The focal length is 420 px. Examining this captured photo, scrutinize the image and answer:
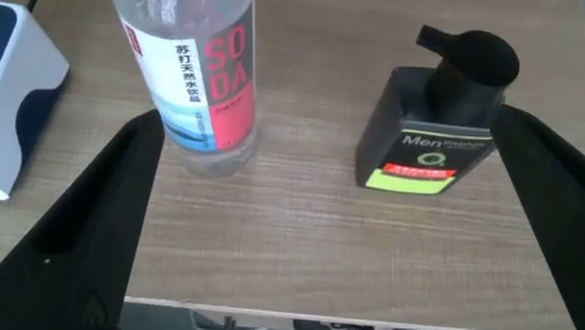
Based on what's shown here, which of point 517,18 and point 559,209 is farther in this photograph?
point 517,18

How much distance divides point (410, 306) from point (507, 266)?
0.075 metres

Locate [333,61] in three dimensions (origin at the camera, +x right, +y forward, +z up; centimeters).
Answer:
(3.3, 34.3, 8.6)

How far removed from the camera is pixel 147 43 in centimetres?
16.6

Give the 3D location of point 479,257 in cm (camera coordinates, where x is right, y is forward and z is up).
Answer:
(12.7, 28.9, -6.2)

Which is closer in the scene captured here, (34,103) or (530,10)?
(34,103)

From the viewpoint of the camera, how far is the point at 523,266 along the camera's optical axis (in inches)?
11.37

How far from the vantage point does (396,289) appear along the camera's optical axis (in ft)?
0.906

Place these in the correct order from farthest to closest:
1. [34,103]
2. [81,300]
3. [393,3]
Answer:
1. [393,3]
2. [34,103]
3. [81,300]

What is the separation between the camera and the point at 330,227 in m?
0.288

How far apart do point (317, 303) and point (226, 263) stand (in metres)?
0.063

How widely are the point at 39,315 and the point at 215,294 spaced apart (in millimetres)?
210

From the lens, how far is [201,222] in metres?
0.282

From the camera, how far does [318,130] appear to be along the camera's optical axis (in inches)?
12.46

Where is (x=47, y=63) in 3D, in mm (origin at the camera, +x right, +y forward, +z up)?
(-165, 279, 68)

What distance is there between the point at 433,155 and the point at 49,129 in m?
0.260

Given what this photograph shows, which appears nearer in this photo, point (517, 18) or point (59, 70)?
point (59, 70)

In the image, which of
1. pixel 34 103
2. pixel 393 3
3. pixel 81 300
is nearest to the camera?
pixel 81 300

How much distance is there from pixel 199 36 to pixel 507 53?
0.436 ft

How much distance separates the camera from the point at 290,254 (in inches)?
10.99

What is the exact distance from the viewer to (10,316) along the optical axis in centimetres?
6.3

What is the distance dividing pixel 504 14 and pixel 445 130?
245 millimetres

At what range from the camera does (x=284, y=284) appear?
27.1cm
